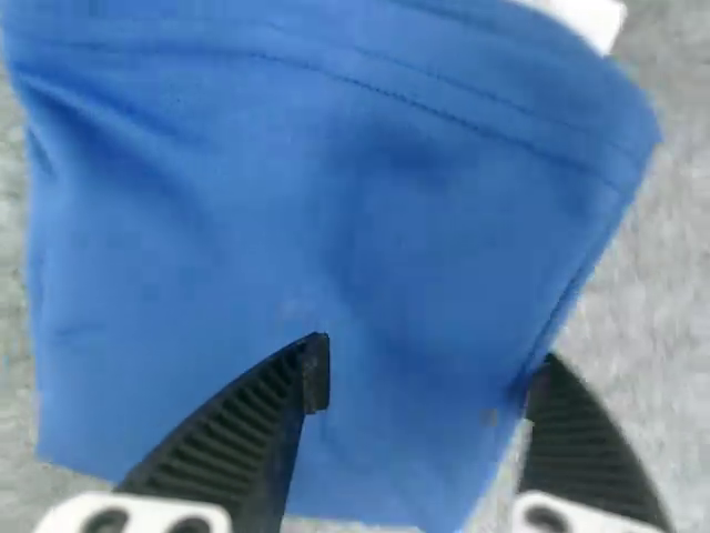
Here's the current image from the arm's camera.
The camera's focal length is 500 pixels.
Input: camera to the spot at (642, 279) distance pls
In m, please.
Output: I'd say 0.194 meters.
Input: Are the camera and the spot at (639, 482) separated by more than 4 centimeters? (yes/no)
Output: Yes
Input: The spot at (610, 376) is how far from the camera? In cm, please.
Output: That's 20.6 centimeters.
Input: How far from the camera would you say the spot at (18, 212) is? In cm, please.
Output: Around 16.4 centimeters.
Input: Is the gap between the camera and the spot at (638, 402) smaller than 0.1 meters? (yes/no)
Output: No
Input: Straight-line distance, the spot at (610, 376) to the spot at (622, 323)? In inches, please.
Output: Somewhere around 0.9 inches.
